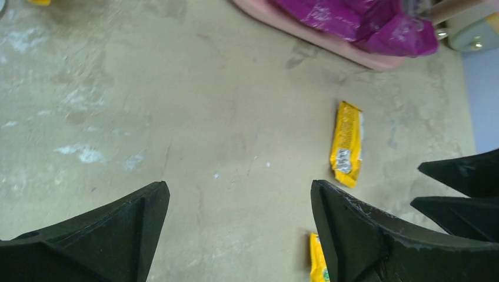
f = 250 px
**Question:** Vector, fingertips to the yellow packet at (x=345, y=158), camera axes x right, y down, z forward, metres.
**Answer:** 0.143, -0.002, 0.222

